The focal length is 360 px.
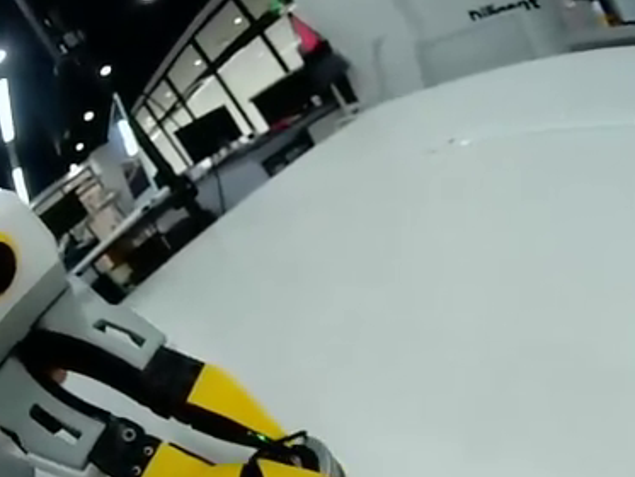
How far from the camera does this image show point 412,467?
0.119 m

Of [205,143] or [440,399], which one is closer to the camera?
[440,399]

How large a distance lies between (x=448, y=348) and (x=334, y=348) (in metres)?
0.072

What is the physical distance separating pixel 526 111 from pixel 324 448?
490mm

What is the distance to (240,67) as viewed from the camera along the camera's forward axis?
3.482 meters

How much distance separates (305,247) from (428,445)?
265 millimetres

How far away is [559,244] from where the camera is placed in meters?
0.188

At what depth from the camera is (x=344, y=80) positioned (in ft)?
7.580

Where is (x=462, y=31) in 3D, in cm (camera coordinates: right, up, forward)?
(47.0, 64.0, 91.4)

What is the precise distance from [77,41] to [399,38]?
1.843 metres

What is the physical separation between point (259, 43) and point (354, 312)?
3.631 m

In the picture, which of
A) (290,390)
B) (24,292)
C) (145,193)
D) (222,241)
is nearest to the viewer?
(24,292)

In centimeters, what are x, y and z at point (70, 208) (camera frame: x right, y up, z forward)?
(-228.6, 35.0, 280.5)

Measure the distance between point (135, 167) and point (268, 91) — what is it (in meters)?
2.652

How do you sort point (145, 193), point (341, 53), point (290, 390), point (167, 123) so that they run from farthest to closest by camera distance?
point (167, 123) > point (341, 53) > point (145, 193) > point (290, 390)

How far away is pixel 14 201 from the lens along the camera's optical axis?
9.3 cm

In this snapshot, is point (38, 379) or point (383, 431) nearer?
point (38, 379)

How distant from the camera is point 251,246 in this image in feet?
1.531

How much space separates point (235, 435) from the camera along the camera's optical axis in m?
0.128

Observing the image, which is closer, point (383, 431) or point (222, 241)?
point (383, 431)

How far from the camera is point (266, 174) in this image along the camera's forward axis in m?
2.097

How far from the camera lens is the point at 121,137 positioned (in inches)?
29.12

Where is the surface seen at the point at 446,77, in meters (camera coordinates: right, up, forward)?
(0.427, 0.514, 1.017)
